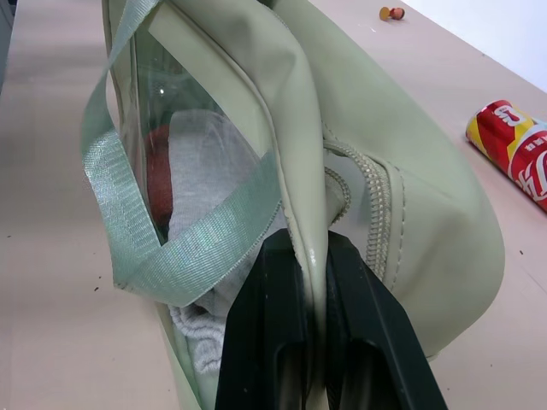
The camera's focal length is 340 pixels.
Point (183, 33) has a depth from the camera of twelve centimetres.
Between point (519, 301) and point (227, 272), the one that lies farther from the camera is point (519, 301).
Point (80, 392) lies at roughly seventeen centimetres from the camera.
From the viewpoint, point (21, 55) is farther than point (335, 178) by approximately twenty-six centimetres.
distance from point (21, 55) to point (512, 114) is roughly fifty-three centimetres
Point (512, 114) is at a depth of thirty-seven centimetres.
The 3D distance between point (227, 272) and point (183, 33) comes to nine centimetres.
